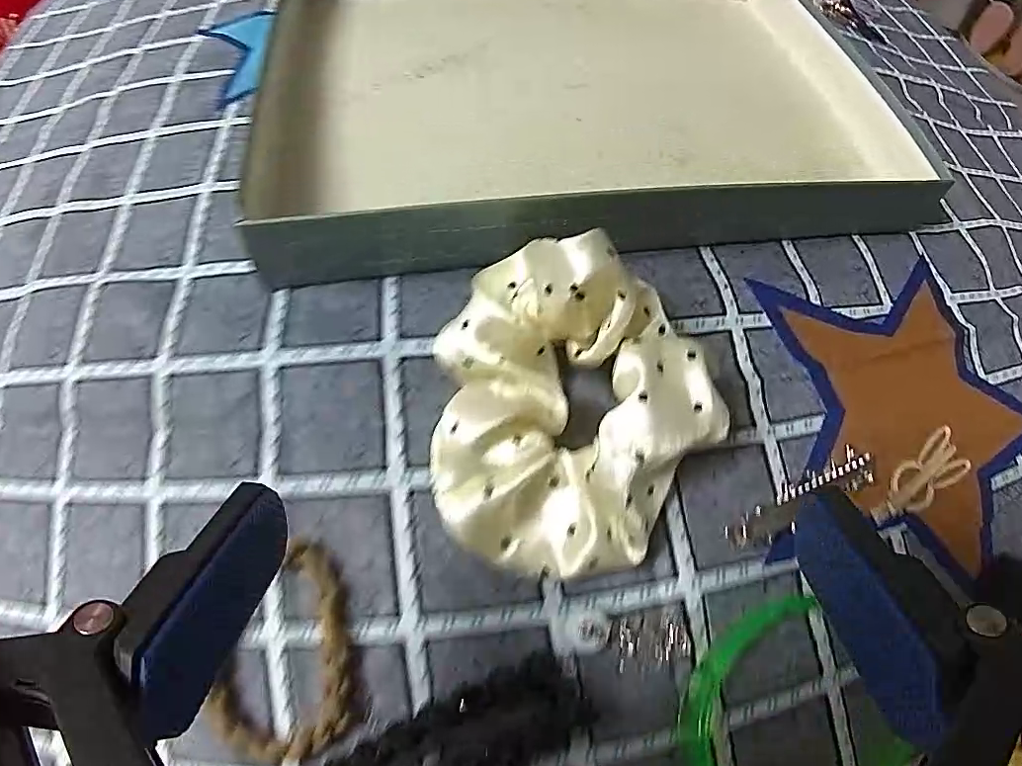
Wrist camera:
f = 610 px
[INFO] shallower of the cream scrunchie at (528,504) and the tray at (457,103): The cream scrunchie.
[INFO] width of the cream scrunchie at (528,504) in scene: 8 centimeters.
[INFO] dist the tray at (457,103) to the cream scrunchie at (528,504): 18 centimeters.
